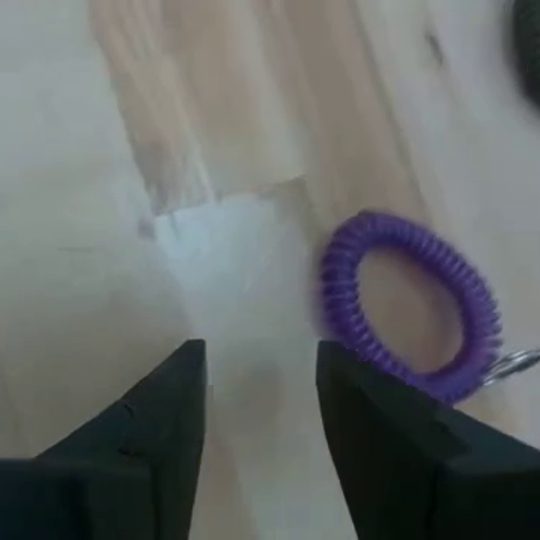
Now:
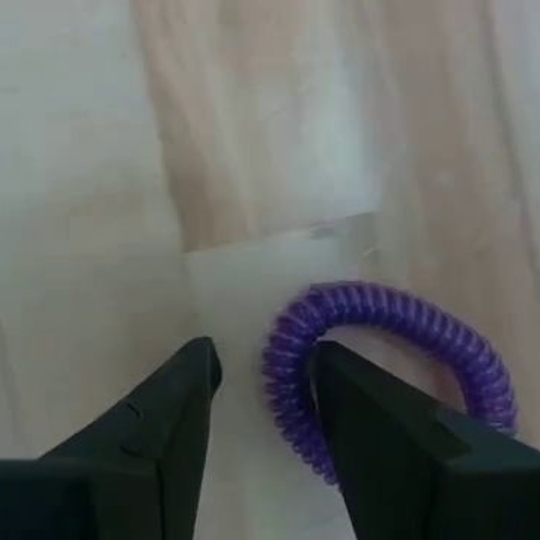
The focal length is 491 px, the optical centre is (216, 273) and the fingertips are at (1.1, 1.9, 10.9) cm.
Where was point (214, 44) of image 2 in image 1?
[164, 38]
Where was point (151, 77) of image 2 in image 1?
[109, 63]
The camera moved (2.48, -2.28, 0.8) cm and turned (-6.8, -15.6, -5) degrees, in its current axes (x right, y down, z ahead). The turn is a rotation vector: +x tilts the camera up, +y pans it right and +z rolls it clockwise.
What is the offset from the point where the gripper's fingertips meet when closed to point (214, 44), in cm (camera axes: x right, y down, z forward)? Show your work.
Same point in image 1: (164, 38)
Lens distortion: small
With the camera's turn undone = (164, 38) rotated by (6.8, 15.6, 5) degrees = (325, -41)
Shift in x = 325 − 214 = 111 px
Pixels from centre = 325 − 216 = 109 px
Depth = (focal length × move right − pixels from centre × move ahead) / shift = (491 × 2.48 − 109 × 0.8) / 111 = (1217.68 − 87.2) / 111 = 1130.48 / 111 = 10.2 cm
Right of the camera = (x − centre x) × depth / focal length = (214 − 216) × 10.2 / 491 = 0.0 cm
Down from the camera = (y − centre y) × depth / focal length = (44 − 273) × 10.2 / 491 = -4.8 cm
From the fingertips = (right, down, depth) − fingertips = (0.0, -4.8, 10.2) − (1.1, 1.9, 10.9) = (-1.1, -6.7, -0.7) cm
Is that point where the fingertips would close? no
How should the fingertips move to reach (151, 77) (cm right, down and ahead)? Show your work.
Same point in image 1: (109, 63)
Lens distortion: small
With the camera's turn undone = (109, 63) rotated by (6.8, 15.6, 5) degrees = (264, -9)
Shift in x = 264 − 151 = 113 px
Pixels from centre = 264 − 216 = 48 px
Depth = (focal length × move right − pixels from centre × move ahead) / shift = (491 × 2.48 − 48 × 0.8) / 113 = (1217.68 − 38.4) / 113 = 1179.28 / 113 = 10.4 cm
Right of the camera = (x − centre x) × depth / focal length = (151 − 216) × 10.4 / 491 = -1.4 cm
Down from the camera = (y − centre y) × depth / focal length = (77 − 273) × 10.4 / 491 = -4.2 cm
From the fingertips = (right, down, depth) − fingertips = (-1.4, -4.2, 10.4) − (1.1, 1.9, 10.9) = (-2.5, -6.1, -0.5) cm
Is that point where the fingertips would close? no
